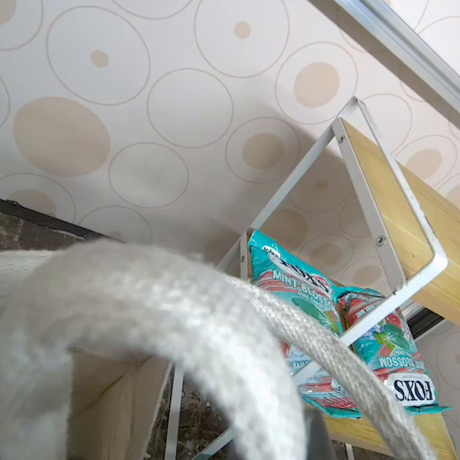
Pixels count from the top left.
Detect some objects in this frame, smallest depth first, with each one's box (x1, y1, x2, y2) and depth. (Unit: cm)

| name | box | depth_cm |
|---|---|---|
| teal candy bag | [248, 231, 361, 418] | 40.7 |
| teal candy bag | [334, 287, 449, 414] | 45.9 |

